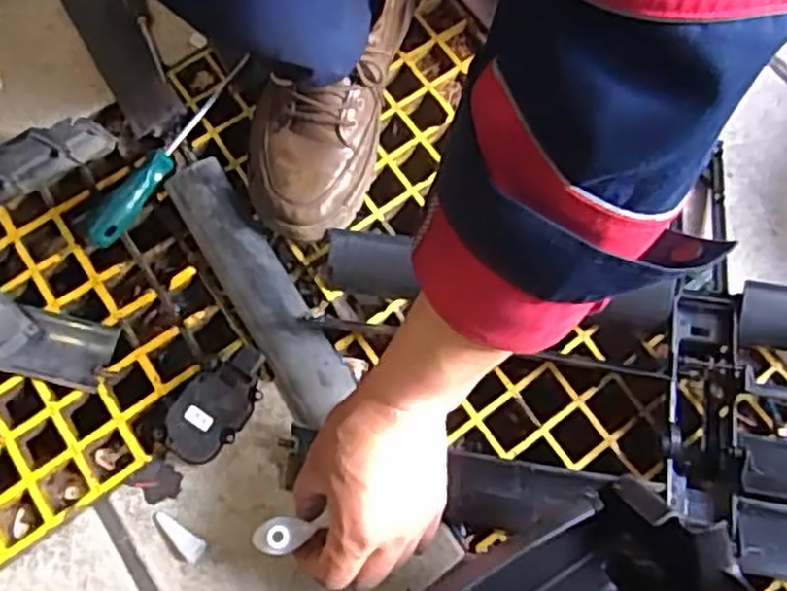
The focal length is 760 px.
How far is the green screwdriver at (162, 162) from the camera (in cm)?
67.5
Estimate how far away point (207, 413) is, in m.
0.58
